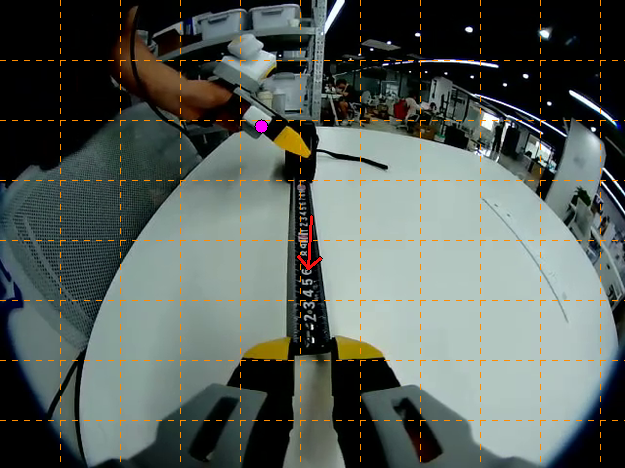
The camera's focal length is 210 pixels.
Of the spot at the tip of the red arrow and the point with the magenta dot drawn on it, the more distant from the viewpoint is the point with the magenta dot drawn on it.
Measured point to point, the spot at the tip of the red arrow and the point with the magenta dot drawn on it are 175 mm apart.
